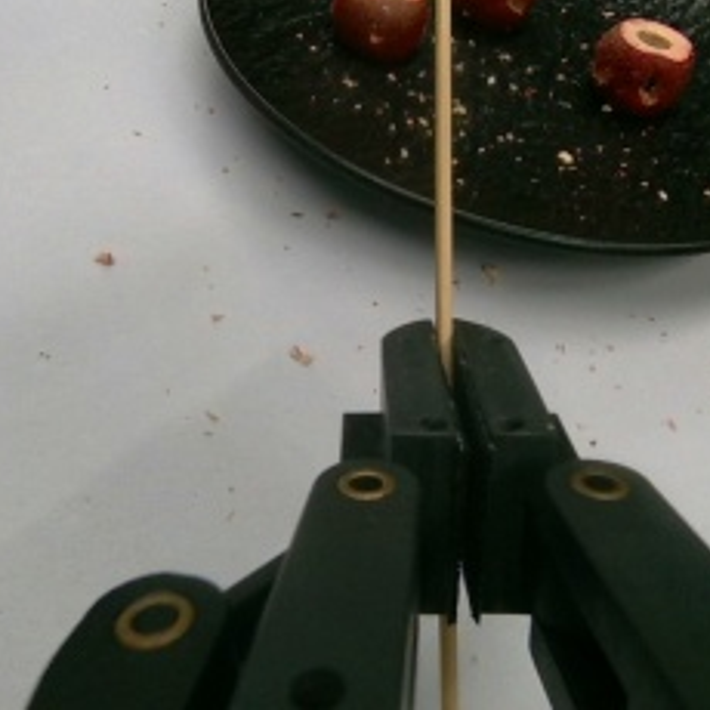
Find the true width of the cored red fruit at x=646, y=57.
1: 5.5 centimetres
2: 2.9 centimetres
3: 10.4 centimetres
2

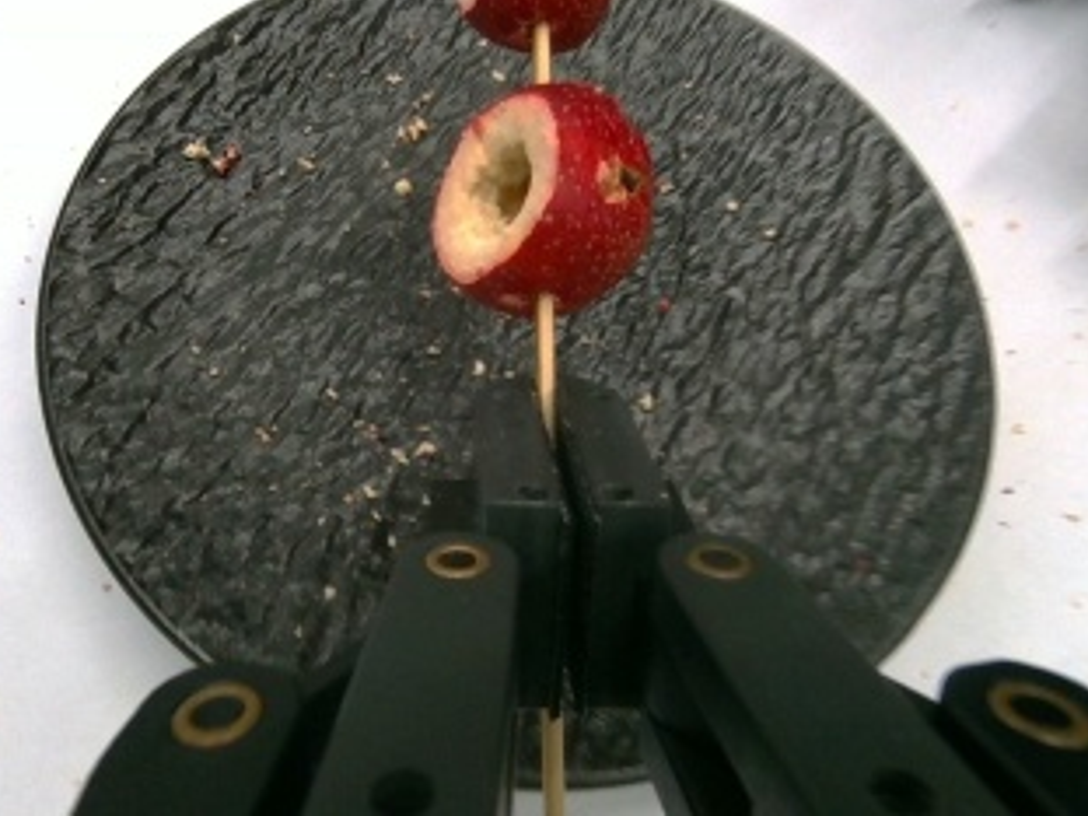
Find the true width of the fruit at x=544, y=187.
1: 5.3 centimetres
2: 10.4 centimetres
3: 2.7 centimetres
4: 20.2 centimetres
3

